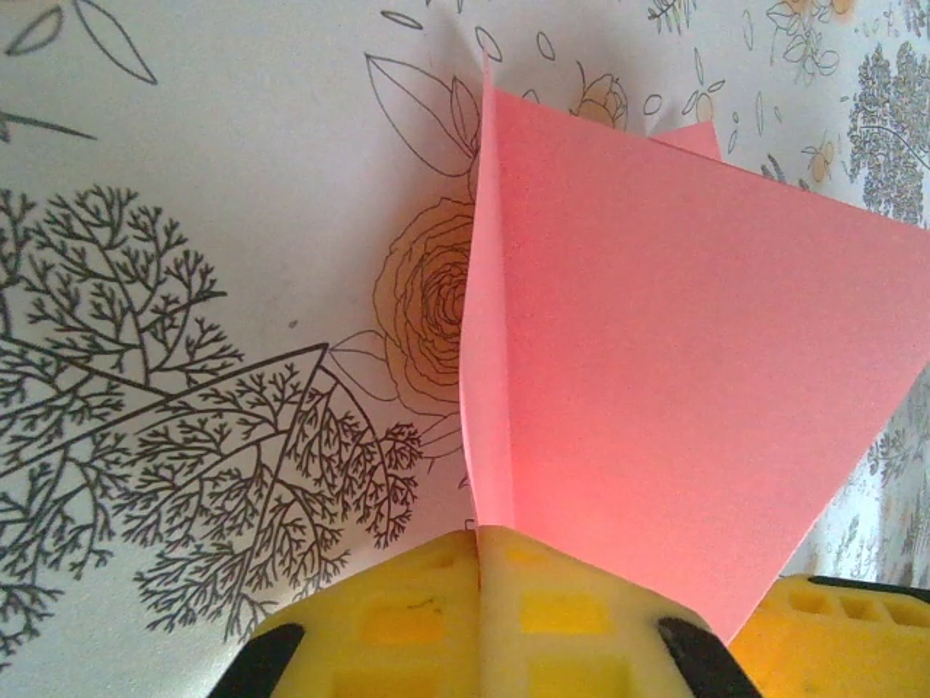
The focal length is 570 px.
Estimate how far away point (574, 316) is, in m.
0.112
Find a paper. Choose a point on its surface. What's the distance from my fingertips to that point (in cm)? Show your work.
Where the fingertips would meet: at (480, 557), depth ≈ 9.4 cm
Paper: at (699, 330), depth ≈ 10.8 cm
Forward = object depth - fingertip depth = 10.8 - 9.4 = 1.4 cm
Right of the fingertips ≈ 4.2 cm
Down from the fingertips ≈ -3.8 cm
Total distance = sqrt(forward^2 + right^2 + down^2) = sqrt(1.4^2 + 4.2^2 + (-3.8)^2) = 5.8 cm
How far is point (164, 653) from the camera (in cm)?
8.1
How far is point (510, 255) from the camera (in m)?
0.111
